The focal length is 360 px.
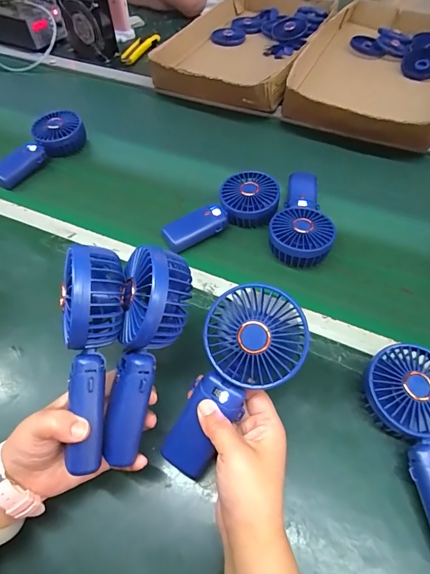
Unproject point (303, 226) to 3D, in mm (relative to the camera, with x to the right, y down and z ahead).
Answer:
(118, -81, 476)

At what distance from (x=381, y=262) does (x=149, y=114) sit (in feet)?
1.92

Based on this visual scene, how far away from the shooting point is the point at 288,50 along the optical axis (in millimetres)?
839

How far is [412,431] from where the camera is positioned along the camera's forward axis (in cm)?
31.9

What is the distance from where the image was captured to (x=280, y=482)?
284 millimetres

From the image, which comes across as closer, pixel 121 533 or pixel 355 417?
pixel 121 533

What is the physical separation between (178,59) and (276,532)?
0.90 m

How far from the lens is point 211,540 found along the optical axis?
320 millimetres

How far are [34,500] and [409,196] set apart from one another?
1.998 feet

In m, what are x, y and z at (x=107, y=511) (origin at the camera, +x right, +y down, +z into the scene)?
(-0.100, 0.210, 0.342)

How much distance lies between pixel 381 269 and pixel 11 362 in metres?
0.48

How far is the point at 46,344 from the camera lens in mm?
425

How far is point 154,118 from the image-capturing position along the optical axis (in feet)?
2.57

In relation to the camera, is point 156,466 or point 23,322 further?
point 23,322

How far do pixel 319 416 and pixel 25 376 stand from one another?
0.32 metres

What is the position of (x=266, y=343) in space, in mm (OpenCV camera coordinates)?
(43, 47, 296)

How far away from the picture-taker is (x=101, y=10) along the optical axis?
31.26 inches

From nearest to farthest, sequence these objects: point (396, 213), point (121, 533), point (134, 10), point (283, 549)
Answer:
point (283, 549), point (121, 533), point (396, 213), point (134, 10)

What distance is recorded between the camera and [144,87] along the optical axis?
30.89 inches

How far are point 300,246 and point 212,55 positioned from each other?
2.200 feet

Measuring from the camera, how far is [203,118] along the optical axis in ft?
2.46

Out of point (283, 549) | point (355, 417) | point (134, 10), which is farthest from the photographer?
point (134, 10)

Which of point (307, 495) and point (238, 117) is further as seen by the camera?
point (238, 117)
